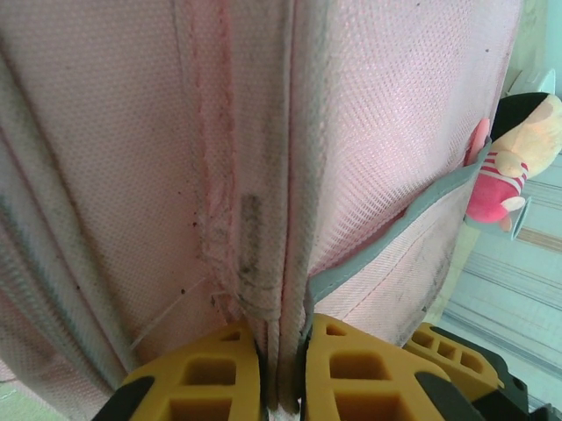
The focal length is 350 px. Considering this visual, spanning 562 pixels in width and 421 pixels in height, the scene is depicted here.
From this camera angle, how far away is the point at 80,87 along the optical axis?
6.2 centimetres

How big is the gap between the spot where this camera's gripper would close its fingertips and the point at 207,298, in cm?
2.4

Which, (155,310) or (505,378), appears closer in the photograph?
(155,310)

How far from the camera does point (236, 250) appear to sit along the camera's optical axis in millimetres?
80

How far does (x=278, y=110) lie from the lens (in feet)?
0.216

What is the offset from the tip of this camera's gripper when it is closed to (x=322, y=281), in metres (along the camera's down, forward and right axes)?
(-0.013, 0.014, 0.012)

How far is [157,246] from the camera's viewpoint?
0.281ft

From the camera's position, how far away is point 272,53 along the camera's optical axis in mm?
61

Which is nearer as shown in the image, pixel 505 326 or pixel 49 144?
pixel 49 144

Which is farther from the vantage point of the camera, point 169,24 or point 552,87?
point 552,87

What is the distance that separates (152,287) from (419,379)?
0.215 ft

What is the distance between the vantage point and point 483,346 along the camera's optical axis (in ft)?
2.310

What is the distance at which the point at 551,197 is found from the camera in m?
0.720

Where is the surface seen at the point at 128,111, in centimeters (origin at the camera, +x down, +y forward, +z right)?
(-2.0, 6.8, -3.0)

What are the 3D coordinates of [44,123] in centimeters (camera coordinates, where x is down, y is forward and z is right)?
(-1.6, 6.3, -4.3)

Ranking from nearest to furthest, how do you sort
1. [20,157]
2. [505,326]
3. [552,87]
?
[20,157]
[552,87]
[505,326]

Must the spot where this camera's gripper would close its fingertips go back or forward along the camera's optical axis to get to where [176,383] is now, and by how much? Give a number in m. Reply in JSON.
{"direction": "back", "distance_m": 0.031}

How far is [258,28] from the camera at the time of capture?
6.0 centimetres

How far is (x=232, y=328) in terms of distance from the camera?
0.083 meters

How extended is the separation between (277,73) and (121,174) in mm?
39

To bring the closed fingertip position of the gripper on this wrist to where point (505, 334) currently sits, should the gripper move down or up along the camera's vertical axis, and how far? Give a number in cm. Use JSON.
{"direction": "down", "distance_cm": 21.6}

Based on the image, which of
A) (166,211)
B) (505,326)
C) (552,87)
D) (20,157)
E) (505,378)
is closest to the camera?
(20,157)

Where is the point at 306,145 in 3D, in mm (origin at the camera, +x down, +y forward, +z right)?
(-13, 69, 6)

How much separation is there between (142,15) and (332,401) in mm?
75

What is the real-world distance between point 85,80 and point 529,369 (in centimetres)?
84.7
